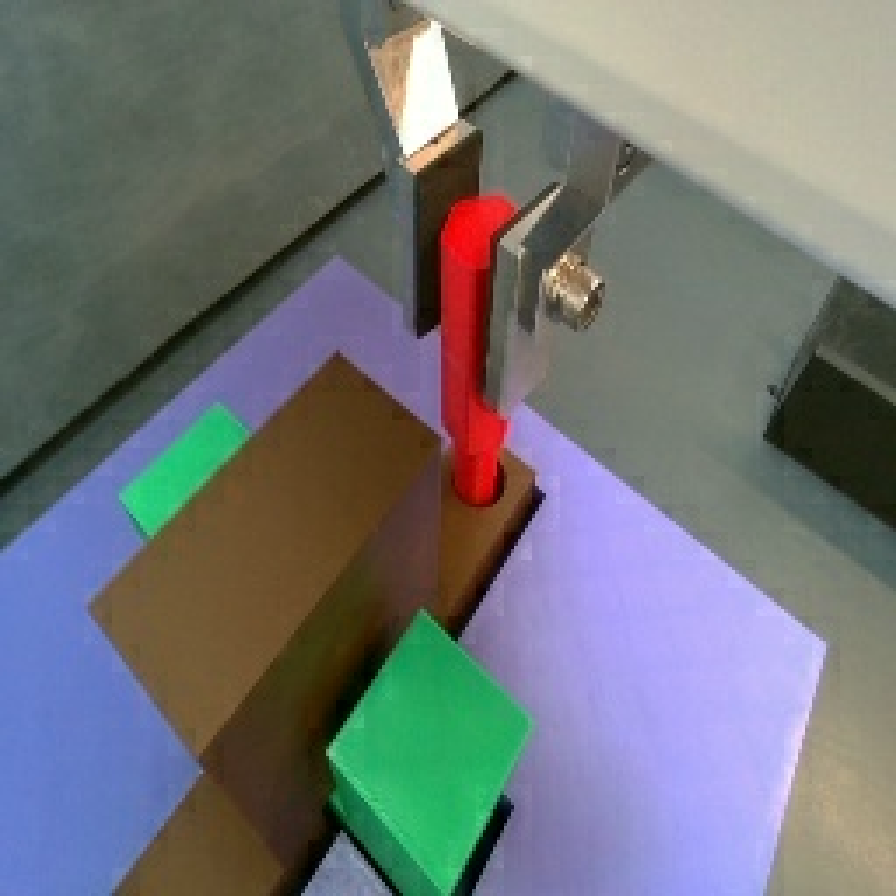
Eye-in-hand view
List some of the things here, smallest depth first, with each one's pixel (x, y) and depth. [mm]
1. brown block: [253, 621], 88 mm
2. green block: [428, 754], 101 mm
3. green block: [155, 495], 128 mm
4. brown block: [208, 848], 130 mm
5. brown block: [477, 544], 179 mm

